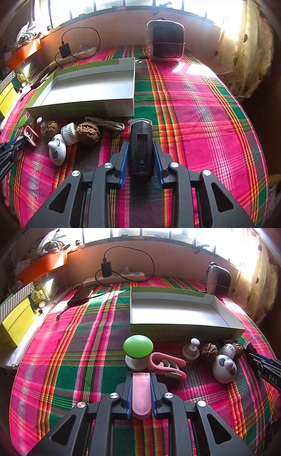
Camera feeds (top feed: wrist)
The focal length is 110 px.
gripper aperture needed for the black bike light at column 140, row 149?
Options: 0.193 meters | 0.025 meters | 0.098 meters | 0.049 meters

0.025 meters

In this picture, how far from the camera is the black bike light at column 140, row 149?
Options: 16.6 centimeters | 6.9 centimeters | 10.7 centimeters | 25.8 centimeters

10.7 centimeters

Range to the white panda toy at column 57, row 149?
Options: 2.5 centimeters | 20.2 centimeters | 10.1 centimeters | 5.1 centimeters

10.1 centimeters

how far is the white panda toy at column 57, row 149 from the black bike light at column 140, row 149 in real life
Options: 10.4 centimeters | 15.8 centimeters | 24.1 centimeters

10.4 centimeters

